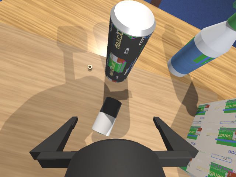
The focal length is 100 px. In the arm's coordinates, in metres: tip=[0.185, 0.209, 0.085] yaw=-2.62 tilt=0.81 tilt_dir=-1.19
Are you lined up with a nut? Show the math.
Nut: at (90, 68)
Going straight down, the gripper lands at: (111, 118)
Gap right in the picture ~ -0.050 m
Gap up in the picture ~ 0.108 m
Picture right, in the arm's axes = (cos(yaw), sin(yaw)) = (cos(-2.62), sin(-2.62)) = (-0.867, -0.498)
Picture up, in the arm's axes = (-sin(yaw), cos(yaw)) = (0.498, -0.867)
Move = gap right * picture right + gap up * picture up = -0.050 * (-0.867, -0.498) + 0.108 * (0.498, -0.867) = (0.097, -0.069) m
Target = tip + move = (0.185, 0.209) + (0.097, -0.069) = (0.282, 0.140) m
Length of the move = sqrt(0.097**2 + (-0.069)**2) = 0.119 m
Lined up (within 0.02 m)? 0.119 >= 0.02, so no
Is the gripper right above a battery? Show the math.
Battery: at (107, 116)
Going straight down, the gripper lands at: (111, 118)
Gap right in the picture ~ -0.008 m
Gap up in the picture ~ 0.004 m
Picture right, in the arm's axes = (cos(yaw), sin(yaw)) = (cos(-2.62), sin(-2.62)) = (-0.867, -0.498)
Picture up, in the arm's axes = (-sin(yaw), cos(yaw)) = (0.498, -0.867)
Move = gap right * picture right + gap up * picture up = -0.008 * (-0.867, -0.498) + 0.004 * (0.498, -0.867) = (0.009, 0.001) m
Target = tip + move = (0.185, 0.209) + (0.009, 0.001) = (0.194, 0.210) m
Length of the move = sqrt(0.009**2 + 0.001**2) = 0.009 m
Lined up (within 0.02 m)? 0.009 < 0.02, so yes
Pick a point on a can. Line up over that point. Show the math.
Can: at (127, 37)
Going straight down, the gripper lands at: (111, 118)
Gap right in the picture ~ 0.004 m
Gap up in the picture ~ 0.079 m
Picture right, in the arm's axes = (cos(yaw), sin(yaw)) = (cos(-2.62), sin(-2.62)) = (-0.867, -0.498)
Picture up, in the arm's axes = (-sin(yaw), cos(yaw)) = (0.498, -0.867)
Move = gap right * picture right + gap up * picture up = 0.004 * (-0.867, -0.498) + 0.079 * (0.498, -0.867) = (0.036, -0.070) m
Target = tip + move = (0.185, 0.209) + (0.036, -0.070) = (0.221, 0.139) m
Length of the move = sqrt(0.036**2 + (-0.070)**2) = 0.079 m
Lined up before the move (within 0.02 m)? 0.079 >= 0.02, so no
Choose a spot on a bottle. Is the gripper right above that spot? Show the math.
Bottle: at (204, 47)
Going straight down, the gripper lands at: (111, 118)
Gap right in the picture ~ 0.157 m
Gap up in the picture ~ 0.122 m
Picture right, in the arm's axes = (cos(yaw), sin(yaw)) = (cos(-2.62), sin(-2.62)) = (-0.867, -0.498)
Picture up, in the arm's axes = (-sin(yaw), cos(yaw)) = (0.498, -0.867)
Move = gap right * picture right + gap up * picture up = 0.157 * (-0.867, -0.498) + 0.122 * (0.498, -0.867) = (-0.075, -0.184) m
Target = tip + move = (0.185, 0.209) + (-0.075, -0.184) = (0.110, 0.025) m
Length of the move = sqrt((-0.075)**2 + (-0.184)**2) = 0.199 m
Lined up (within 0.02 m)? 0.199 >= 0.02, so no
